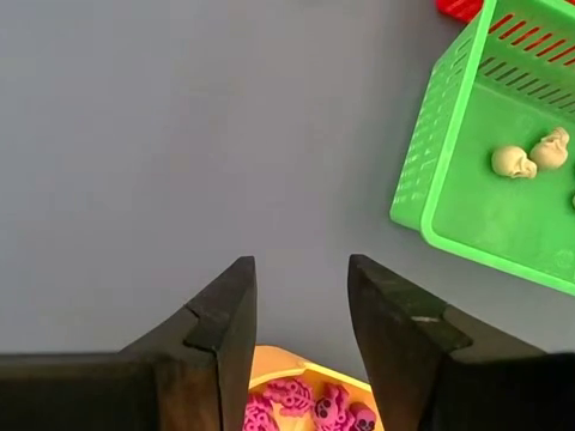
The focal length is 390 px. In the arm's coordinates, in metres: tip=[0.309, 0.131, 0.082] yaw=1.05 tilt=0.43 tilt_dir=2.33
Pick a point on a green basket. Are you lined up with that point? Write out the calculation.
Green basket: at (542, 70)
Spot straight below the gripper: (261, 263)
Gap right in the picture: about 0.135 m
Gap up in the picture: about 0.096 m
Picture right, in the arm's axes = (cos(yaw), sin(yaw)) = (cos(1.05), sin(1.05)) = (0.498, 0.867)
Picture up, in the arm's axes = (-sin(yaw), cos(yaw)) = (-0.867, 0.498)
Move = gap right * picture right + gap up * picture up = 0.135 * (0.498, 0.867) + 0.096 * (-0.867, 0.498) = (-0.016, 0.165) m
Target = tip + move = (0.309, 0.131) + (-0.016, 0.165) = (0.293, 0.296) m
Length of the move = sqrt((-0.016)^2 + 0.165^2) = 0.166 m
Lined up (within 0.02 m)? 0.166 >= 0.02, so no
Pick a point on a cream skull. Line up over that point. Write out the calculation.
Cream skull: at (512, 165)
Spot straight below the gripper: (261, 263)
Gap right in the picture: about 0.130 m
Gap up in the picture: about 0.051 m
Picture right, in the arm's axes = (cos(yaw), sin(yaw)) = (cos(1.05), sin(1.05)) = (0.498, 0.867)
Picture up, in the arm's axes = (-sin(yaw), cos(yaw)) = (-0.867, 0.498)
Move = gap right * picture right + gap up * picture up = 0.130 * (0.498, 0.867) + 0.051 * (-0.867, 0.498) = (0.021, 0.138) m
Target = tip + move = (0.309, 0.131) + (0.021, 0.138) = (0.330, 0.269) m
Length of the move = sqrt(0.021^2 + 0.138^2) = 0.140 m
Lined up before moving (within 0.02 m)? 0.140 >= 0.02, so no
